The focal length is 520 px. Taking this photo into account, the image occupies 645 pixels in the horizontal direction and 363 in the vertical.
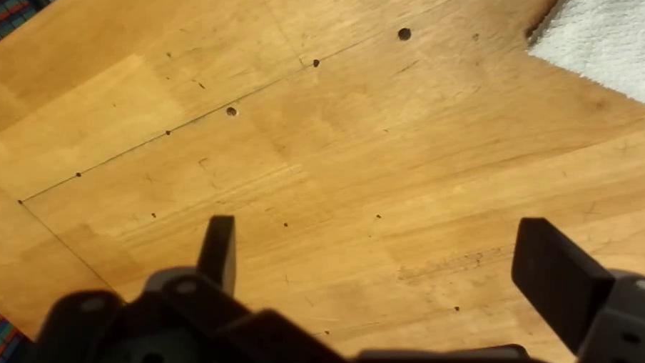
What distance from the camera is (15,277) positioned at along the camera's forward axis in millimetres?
688

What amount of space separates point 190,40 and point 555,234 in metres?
0.34

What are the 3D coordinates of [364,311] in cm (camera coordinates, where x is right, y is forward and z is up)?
(4.6, 60.7, -14.7)

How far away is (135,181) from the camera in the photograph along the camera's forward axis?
53.1 cm

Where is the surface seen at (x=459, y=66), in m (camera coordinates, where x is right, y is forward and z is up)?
(0.101, 0.395, 0.086)

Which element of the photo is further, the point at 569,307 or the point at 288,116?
the point at 288,116

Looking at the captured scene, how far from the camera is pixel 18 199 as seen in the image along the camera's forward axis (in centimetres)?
57.9

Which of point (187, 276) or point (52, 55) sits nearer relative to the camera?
point (187, 276)

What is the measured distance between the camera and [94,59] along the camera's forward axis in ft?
1.44

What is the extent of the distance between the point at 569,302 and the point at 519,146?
1.037 ft

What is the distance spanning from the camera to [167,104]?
0.46m

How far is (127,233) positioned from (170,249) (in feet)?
0.17

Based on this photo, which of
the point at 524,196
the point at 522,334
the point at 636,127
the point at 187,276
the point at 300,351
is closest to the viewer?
the point at 300,351

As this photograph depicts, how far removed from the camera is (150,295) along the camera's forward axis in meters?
0.12

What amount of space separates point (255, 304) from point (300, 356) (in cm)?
56.7

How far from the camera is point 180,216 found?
0.55 metres

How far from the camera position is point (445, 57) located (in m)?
0.39

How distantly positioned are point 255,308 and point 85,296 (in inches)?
21.66

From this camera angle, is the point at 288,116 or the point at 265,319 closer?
the point at 265,319

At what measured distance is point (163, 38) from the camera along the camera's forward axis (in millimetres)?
416

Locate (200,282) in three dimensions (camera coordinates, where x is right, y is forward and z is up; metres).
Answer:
(-0.027, 0.115, -0.022)

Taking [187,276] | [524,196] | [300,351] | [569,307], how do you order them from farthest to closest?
[524,196] → [569,307] → [187,276] → [300,351]

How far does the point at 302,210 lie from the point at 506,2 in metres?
0.26
